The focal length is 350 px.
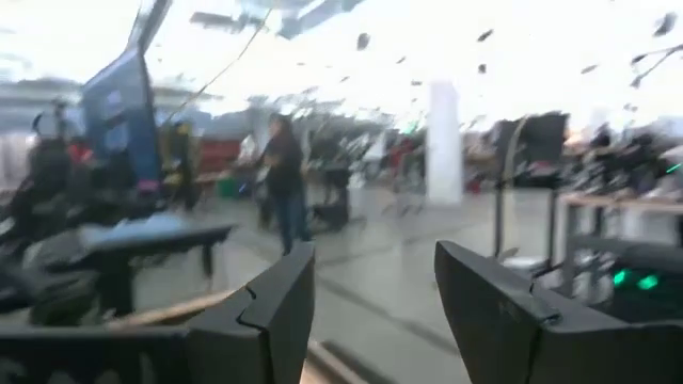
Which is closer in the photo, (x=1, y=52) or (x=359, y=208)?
(x=1, y=52)

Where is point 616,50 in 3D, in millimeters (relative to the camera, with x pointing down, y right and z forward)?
(-1495, 2865, 3570)

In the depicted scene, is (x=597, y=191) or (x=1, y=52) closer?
(x=597, y=191)

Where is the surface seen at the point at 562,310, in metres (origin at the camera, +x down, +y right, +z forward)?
(0.021, 0.040, 0.061)

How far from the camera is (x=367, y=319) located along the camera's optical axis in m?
2.59

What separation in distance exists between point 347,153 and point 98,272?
4.65 metres

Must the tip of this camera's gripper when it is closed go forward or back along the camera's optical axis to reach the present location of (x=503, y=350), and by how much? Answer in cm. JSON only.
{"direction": "back", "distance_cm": 4.1}

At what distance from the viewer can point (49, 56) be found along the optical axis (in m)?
3.51

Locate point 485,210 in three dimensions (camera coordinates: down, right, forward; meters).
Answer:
(0.292, 2.435, 5.878)

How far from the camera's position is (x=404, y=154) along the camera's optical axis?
573.8 cm

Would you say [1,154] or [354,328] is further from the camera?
[1,154]

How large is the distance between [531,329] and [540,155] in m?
3.22

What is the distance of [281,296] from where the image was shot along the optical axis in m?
0.07

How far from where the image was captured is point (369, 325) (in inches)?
98.28

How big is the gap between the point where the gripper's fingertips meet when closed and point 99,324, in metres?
0.88

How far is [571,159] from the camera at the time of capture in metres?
2.78

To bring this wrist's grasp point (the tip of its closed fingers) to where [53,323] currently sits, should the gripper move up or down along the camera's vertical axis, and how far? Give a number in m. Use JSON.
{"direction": "down", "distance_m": 0.220}

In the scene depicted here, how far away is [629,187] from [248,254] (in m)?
3.75

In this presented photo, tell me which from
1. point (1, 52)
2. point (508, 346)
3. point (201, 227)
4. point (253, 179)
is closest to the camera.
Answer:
point (508, 346)

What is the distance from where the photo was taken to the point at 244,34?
4.73 metres

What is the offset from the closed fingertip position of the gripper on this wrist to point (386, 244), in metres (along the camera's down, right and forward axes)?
(0.633, 0.556, 4.287)

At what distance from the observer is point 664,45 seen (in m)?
3.36

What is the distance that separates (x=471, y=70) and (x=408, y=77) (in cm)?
126.0

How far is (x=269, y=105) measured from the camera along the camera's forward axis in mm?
5143

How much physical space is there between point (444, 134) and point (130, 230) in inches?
194.32

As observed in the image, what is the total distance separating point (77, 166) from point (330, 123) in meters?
4.90

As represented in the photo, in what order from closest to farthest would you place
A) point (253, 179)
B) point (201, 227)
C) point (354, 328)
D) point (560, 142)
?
point (201, 227), point (354, 328), point (560, 142), point (253, 179)
